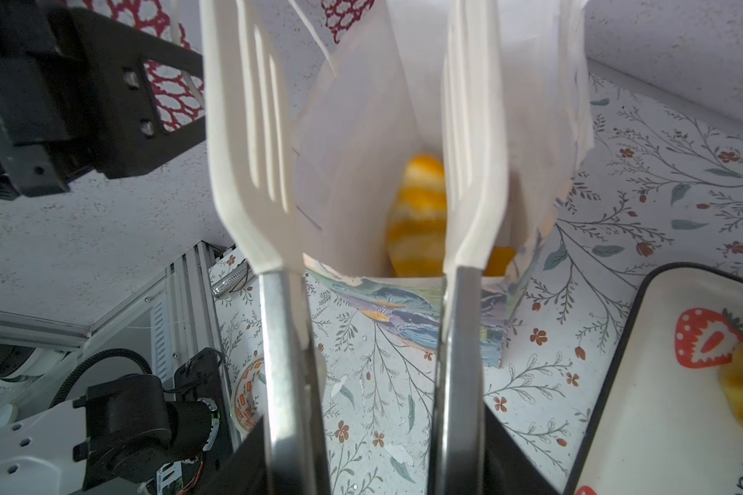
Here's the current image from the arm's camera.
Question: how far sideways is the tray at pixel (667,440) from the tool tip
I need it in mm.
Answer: Close to 253 mm right.

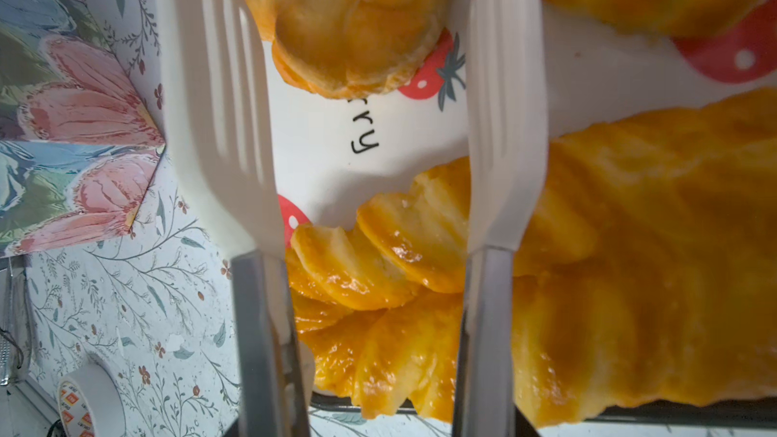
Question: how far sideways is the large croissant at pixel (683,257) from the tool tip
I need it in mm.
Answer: Close to 82 mm right.

